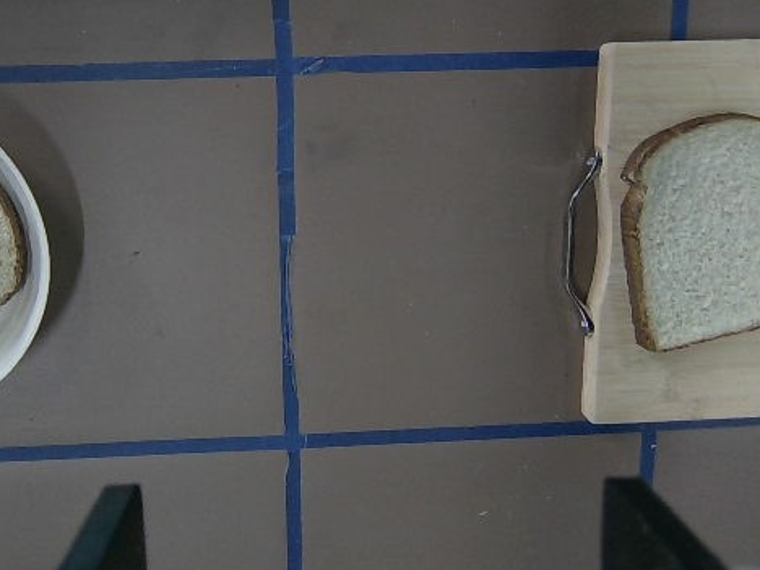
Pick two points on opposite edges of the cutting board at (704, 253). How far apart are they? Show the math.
Real size ≈ 23.6 cm
Edge pixels: (704, 41), (704, 418)
Size in pixels = 418 - 41 = 377 px
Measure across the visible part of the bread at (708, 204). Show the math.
Real size ≈ 13.3 cm
Edge pixels: (696, 119), (727, 334)
Size in pixels = sqrt((727 - 696)^2 + (334 - 119)^2) = 217 px
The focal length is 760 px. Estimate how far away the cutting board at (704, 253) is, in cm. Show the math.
Distance = focal length * real size / size in pixels = 760 * 23.6 / 377 = 47.6 cm
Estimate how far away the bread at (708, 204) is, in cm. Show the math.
Distance = focal length * real size / size in pixels = 760 * 13.3 / 217 = 46.6 cm
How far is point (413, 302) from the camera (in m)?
0.47
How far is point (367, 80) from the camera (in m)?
0.45
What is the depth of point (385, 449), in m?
0.49
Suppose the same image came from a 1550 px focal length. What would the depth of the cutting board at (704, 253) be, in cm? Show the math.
Distance = focal length * real size / size in pixels = 1550 * 23.6 / 377 = 97.0 cm
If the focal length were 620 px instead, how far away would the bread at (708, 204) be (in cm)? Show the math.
Distance = focal length * real size / size in pixels = 620 * 13.3 / 217 = 38.0 cm
